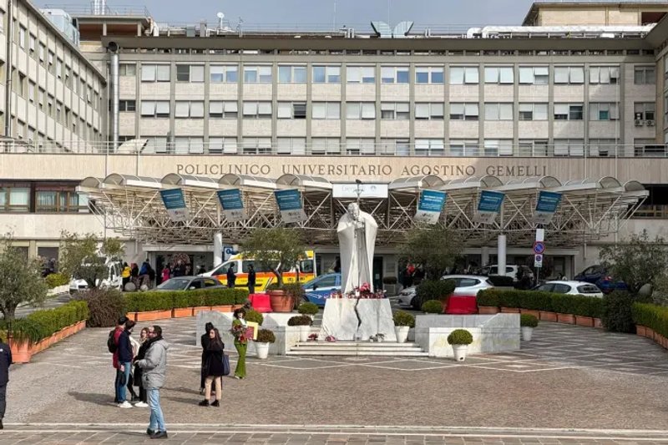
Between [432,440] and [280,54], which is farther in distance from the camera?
[280,54]

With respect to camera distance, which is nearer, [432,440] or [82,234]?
[432,440]

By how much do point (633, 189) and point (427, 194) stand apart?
30.9ft

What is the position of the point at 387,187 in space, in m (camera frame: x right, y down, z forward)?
(2.46, -1.63, 46.22)

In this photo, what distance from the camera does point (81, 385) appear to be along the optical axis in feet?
57.6

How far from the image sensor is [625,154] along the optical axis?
62531 millimetres

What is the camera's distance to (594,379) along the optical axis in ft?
60.4

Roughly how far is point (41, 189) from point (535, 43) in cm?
3399

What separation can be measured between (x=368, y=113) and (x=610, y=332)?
42196 millimetres

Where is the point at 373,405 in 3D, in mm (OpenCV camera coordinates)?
(611, 2818, 15328)

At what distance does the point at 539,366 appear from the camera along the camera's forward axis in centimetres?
2033

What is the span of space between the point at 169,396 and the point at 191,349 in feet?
23.7

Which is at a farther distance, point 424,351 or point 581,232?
point 581,232

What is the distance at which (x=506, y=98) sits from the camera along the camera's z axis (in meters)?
68.2

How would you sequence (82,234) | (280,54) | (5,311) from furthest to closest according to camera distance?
1. (280,54)
2. (82,234)
3. (5,311)

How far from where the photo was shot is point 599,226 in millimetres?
47875

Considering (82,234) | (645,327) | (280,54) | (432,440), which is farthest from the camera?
(280,54)

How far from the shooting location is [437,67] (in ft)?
224

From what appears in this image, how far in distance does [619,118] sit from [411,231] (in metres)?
32.5

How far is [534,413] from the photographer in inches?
574

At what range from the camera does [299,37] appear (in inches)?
2795

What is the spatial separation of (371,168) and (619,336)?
29539 millimetres

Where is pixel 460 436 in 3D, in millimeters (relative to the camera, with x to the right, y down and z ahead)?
(1615, 2730, 12703)
